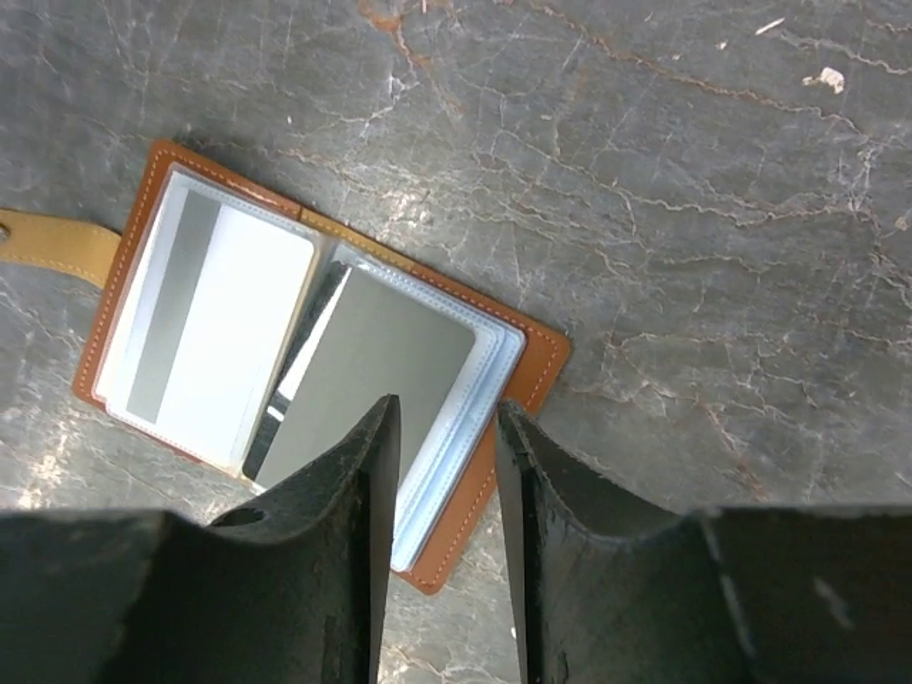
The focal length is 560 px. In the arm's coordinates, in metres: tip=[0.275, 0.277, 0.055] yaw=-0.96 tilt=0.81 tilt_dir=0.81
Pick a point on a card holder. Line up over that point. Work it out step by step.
Card holder: at (251, 295)
Spot straight below the gripper: (466, 388)
Error right in the picture ~ -0.074 m
Error up in the picture ~ 0.030 m
Picture right, in the arm's axes = (cos(yaw), sin(yaw)) = (cos(-0.96), sin(-0.96)) = (0.574, -0.819)
Picture up, in the arm's axes = (-sin(yaw), cos(yaw)) = (0.819, 0.574)
Move = error right * picture right + error up * picture up = -0.074 * (0.574, -0.819) + 0.030 * (0.819, 0.574) = (-0.018, 0.078) m
Target = tip + move = (0.275, 0.277) + (-0.018, 0.078) = (0.257, 0.355) m
Distance to move = sqrt((-0.018)**2 + 0.078**2) = 0.080 m
Lined up before the move (within 0.02 m)? 0.080 >= 0.02, so no
